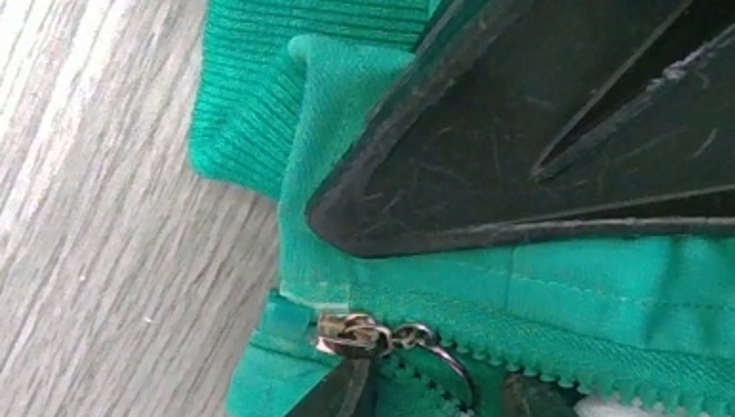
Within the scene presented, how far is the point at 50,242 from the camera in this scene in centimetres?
14.7

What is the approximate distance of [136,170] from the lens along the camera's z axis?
145 mm

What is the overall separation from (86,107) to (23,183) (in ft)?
0.056

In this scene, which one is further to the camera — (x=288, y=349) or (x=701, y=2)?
(x=288, y=349)

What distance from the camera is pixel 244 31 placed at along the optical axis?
5.44 inches

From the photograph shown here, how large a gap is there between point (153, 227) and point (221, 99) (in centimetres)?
2.6

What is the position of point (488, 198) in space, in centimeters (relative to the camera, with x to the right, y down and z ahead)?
(1.8, -0.1, 12.4)

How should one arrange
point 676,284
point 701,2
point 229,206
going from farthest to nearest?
point 229,206 → point 676,284 → point 701,2

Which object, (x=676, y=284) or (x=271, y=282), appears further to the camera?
(x=271, y=282)

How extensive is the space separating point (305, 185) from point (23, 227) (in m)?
0.049

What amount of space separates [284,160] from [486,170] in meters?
0.037

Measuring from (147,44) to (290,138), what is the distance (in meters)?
0.027

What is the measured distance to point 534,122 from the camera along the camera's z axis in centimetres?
11.4

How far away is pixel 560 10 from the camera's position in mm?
101

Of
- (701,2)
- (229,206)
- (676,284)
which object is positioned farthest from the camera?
(229,206)

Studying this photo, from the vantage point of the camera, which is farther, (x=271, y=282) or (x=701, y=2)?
(x=271, y=282)

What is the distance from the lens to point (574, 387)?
13.2 cm

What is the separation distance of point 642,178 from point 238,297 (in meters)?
0.077

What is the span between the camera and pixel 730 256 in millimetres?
119

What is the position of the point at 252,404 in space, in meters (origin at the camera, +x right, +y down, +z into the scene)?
(-0.021, 0.037, 0.155)

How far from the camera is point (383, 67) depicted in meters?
0.132

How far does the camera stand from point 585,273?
0.129 metres

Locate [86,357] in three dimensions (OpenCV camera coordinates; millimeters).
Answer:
(-51, 28, 155)
